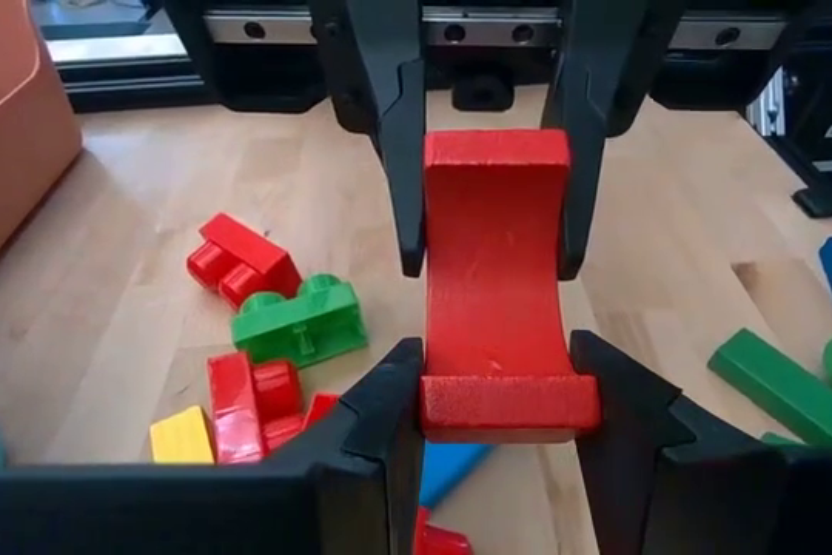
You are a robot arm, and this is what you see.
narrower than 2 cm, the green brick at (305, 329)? Nope
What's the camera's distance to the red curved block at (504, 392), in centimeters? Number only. 8.2
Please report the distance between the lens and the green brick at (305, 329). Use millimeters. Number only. 251
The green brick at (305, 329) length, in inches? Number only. 2.4
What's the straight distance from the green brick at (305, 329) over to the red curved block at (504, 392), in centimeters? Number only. 18.6
